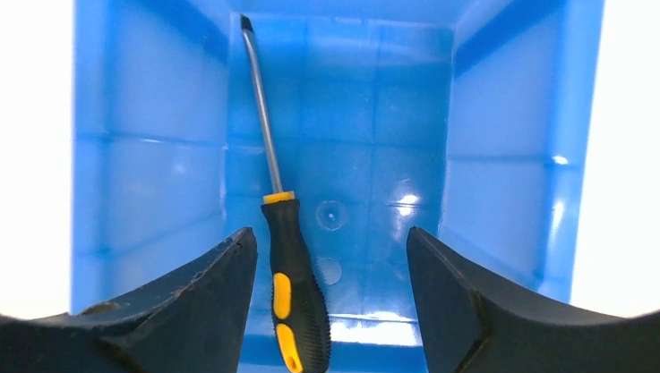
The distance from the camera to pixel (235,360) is 4.7 in.
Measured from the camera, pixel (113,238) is 5.0 in away.
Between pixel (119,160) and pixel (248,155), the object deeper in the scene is pixel (248,155).
